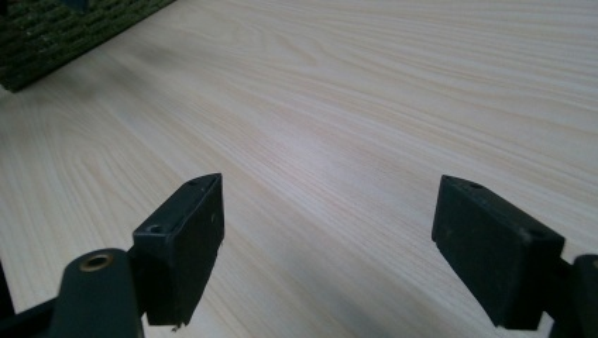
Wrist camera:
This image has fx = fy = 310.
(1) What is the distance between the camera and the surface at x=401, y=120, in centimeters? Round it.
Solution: Close to 18 centimeters.
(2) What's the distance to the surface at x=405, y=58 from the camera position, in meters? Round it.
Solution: Maybe 0.22 meters.
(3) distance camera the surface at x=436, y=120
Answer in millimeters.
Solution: The depth is 176 millimeters.
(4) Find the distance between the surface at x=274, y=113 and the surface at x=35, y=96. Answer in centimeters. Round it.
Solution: Roughly 28 centimeters.
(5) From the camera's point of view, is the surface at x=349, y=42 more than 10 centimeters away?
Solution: yes
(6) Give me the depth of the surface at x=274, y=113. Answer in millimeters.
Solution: Close to 211 millimeters.
